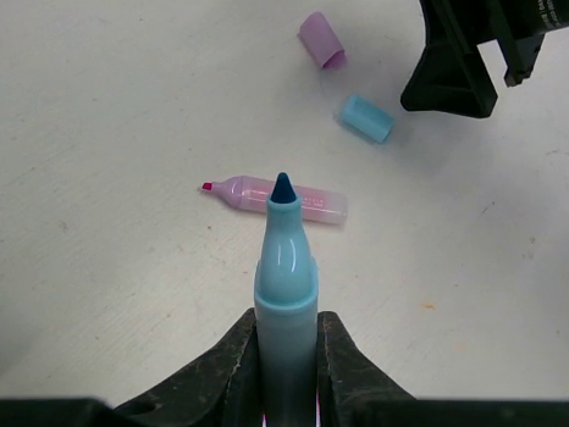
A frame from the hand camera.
Q: I need the width of the purple cap. Tell me briefly.
A: The breadth of the purple cap is about 2.6 centimetres.
Q: What's the span of the purple cap along its longest direction? Tell me briefly.
A: At full length, the purple cap measures close to 4.4 centimetres.
